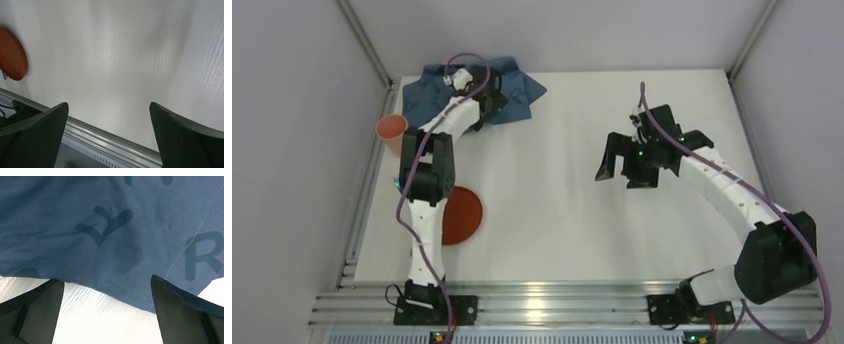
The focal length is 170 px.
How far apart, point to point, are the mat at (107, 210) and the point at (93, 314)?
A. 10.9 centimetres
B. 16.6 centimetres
A
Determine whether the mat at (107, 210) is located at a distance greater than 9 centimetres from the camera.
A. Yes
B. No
A
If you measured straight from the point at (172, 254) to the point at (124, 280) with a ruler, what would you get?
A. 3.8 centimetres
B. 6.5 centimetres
B
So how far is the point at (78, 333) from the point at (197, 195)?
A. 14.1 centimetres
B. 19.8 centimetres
B
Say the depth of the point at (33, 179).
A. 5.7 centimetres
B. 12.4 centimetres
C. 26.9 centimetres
B
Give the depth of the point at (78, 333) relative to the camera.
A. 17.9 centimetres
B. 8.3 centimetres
A
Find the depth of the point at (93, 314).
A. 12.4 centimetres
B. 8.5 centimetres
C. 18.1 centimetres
C
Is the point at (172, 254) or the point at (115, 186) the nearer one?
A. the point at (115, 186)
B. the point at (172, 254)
A
